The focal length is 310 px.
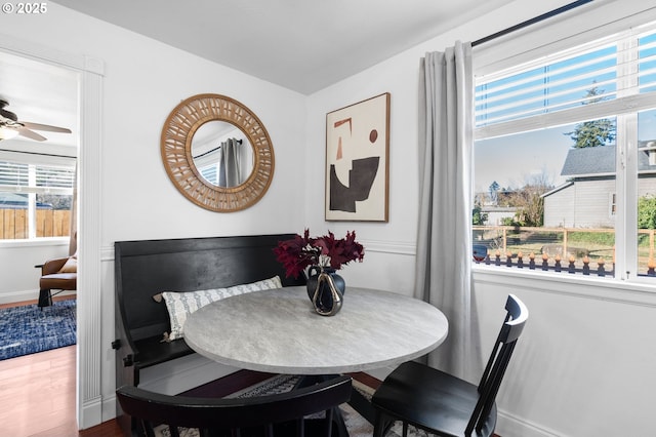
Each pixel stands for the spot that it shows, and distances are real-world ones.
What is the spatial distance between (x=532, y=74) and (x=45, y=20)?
9.40 feet

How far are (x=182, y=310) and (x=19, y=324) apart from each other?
3.10 meters

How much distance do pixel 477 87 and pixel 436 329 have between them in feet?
5.34

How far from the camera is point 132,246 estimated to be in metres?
2.04

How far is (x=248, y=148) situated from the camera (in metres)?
2.71

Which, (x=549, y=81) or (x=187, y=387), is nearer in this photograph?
(x=549, y=81)

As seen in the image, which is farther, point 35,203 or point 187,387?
point 35,203

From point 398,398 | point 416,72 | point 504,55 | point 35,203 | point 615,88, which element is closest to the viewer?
point 398,398

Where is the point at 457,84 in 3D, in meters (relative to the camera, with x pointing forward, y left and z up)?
(1.89, -0.80, 0.82)

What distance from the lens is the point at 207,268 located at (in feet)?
7.79

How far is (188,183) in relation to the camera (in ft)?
7.72

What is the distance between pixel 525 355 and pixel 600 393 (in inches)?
12.8

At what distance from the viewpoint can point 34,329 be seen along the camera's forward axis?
343cm

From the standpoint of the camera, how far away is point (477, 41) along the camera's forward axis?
1.86m

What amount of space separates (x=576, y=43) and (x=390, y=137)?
118 cm

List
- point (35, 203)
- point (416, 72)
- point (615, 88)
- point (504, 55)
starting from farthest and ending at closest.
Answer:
1. point (35, 203)
2. point (416, 72)
3. point (504, 55)
4. point (615, 88)

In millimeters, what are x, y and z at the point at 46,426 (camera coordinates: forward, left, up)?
(1857, 1695, -1250)

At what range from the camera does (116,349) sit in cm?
193

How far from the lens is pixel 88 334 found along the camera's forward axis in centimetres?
190

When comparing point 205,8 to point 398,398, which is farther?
point 205,8

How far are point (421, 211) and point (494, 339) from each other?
2.87 feet

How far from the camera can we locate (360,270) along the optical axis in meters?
2.65

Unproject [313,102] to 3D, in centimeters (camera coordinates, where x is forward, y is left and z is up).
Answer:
(313, 15, 118)
